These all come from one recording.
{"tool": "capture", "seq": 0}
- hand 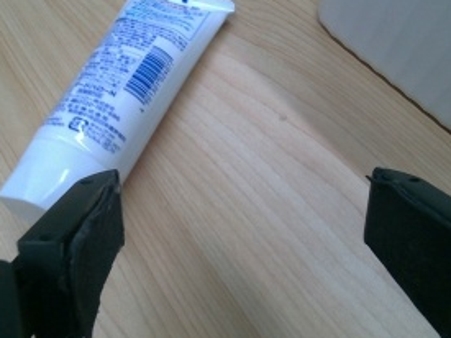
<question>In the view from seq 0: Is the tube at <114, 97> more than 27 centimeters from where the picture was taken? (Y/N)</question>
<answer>N.</answer>
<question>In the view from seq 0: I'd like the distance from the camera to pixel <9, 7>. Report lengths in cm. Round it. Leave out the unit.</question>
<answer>21</answer>
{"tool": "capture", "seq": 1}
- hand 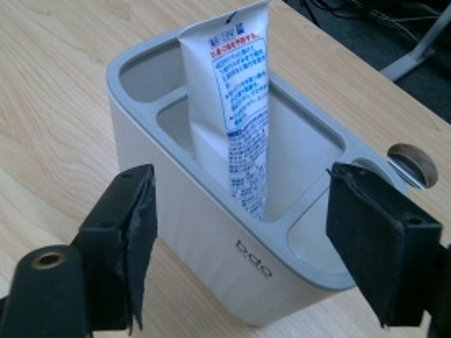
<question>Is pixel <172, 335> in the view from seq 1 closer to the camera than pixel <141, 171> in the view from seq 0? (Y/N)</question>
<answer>N.</answer>
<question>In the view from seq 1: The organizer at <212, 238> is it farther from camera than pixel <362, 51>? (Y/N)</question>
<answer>N.</answer>
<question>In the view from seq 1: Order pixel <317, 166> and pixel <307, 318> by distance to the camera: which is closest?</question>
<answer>pixel <317, 166></answer>
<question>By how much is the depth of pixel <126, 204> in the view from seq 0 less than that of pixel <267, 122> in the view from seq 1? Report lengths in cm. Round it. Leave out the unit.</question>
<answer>5</answer>
